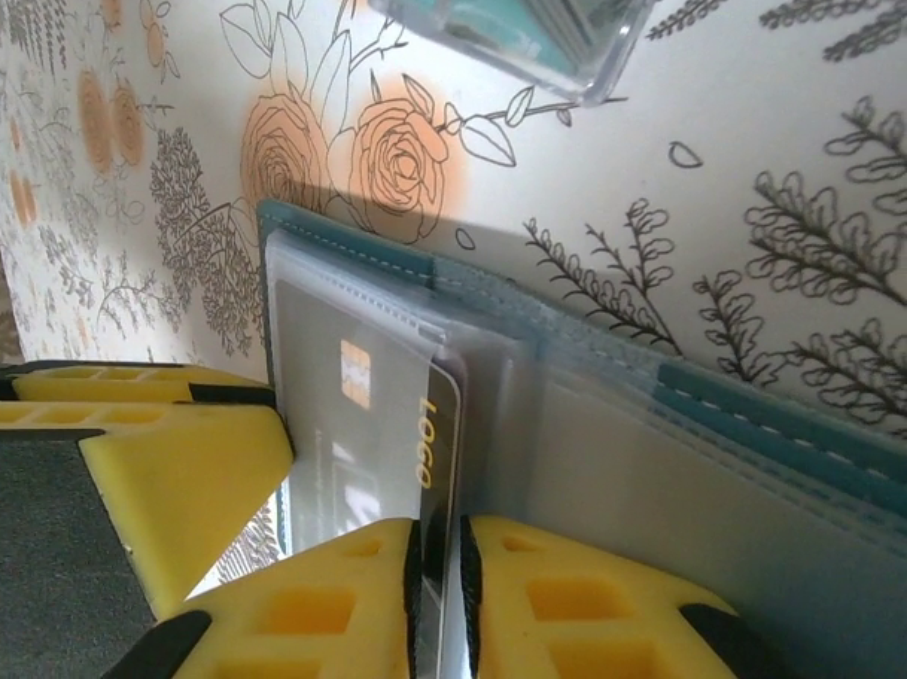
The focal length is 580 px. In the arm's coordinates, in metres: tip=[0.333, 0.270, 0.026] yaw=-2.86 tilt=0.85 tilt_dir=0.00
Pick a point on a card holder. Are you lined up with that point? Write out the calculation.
Card holder: pixel (700, 477)
Going straight down, the gripper lands at: (442, 542)
Offset right in the image ≈ 0.037 m
Offset up in the image ≈ 0.025 m
Image right, in the arm's axes = (cos(yaw), sin(yaw)) = (cos(-2.86), sin(-2.86)) = (-0.961, -0.278)
Image up, in the arm's axes = (-sin(yaw), cos(yaw)) = (0.278, -0.961)
Move = offset right × image right + offset up × image up = 0.037 × (-0.961, -0.278) + 0.025 × (0.278, -0.961) = (-0.029, -0.034) m
Goal = tip + move = (0.333, 0.270) + (-0.029, -0.034) = (0.304, 0.236) m
Length of the move = √((-0.029)² + (-0.034)²) = 0.045 m
Lined up (within 0.02 m)? 0.045 ≥ 0.02, so no
